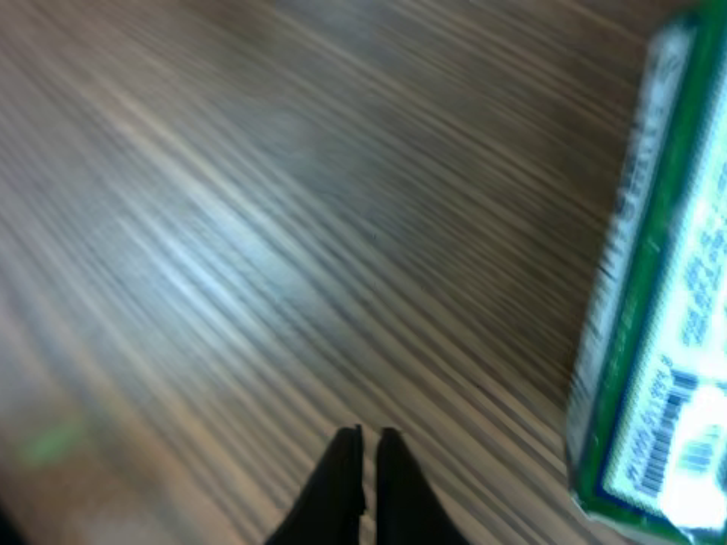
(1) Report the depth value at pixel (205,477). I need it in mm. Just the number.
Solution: 181
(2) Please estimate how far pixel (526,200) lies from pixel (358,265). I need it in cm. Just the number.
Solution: 5.0
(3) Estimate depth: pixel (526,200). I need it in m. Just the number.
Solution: 0.121
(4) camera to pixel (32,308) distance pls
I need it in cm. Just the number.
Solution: 21.3
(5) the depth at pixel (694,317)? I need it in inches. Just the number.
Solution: 3.2
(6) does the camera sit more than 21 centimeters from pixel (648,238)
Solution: nope
